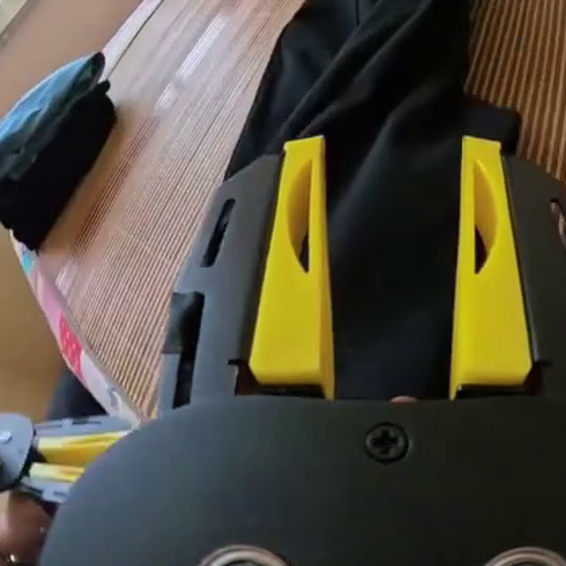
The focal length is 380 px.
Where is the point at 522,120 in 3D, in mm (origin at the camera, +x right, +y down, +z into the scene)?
(164, -105, 207)

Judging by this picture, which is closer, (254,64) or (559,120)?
(559,120)

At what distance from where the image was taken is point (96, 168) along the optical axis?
620mm

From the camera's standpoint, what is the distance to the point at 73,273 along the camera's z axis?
1.795ft

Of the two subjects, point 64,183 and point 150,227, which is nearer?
point 150,227

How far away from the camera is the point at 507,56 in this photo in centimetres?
22.6

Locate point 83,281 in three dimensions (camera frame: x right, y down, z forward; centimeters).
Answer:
(-27.8, 1.4, 51.7)

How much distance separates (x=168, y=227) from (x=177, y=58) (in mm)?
351

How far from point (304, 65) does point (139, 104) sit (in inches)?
15.45

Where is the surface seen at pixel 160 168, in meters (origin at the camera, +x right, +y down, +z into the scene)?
(-0.165, -0.138, 0.479)

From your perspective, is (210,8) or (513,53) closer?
(513,53)

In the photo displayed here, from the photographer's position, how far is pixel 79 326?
48.7 centimetres

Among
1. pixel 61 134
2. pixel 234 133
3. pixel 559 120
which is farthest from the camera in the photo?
pixel 61 134

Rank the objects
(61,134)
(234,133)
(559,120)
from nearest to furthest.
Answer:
(559,120)
(234,133)
(61,134)

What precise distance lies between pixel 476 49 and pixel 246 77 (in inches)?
11.28

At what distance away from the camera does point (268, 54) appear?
415 millimetres

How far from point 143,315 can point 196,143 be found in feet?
0.68

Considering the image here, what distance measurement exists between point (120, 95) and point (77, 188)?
0.677ft

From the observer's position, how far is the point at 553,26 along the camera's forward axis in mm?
202

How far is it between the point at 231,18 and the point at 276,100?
30.0cm

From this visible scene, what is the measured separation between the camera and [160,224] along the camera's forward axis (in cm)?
43.9

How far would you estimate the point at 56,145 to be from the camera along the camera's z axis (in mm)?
579

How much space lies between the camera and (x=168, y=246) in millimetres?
416
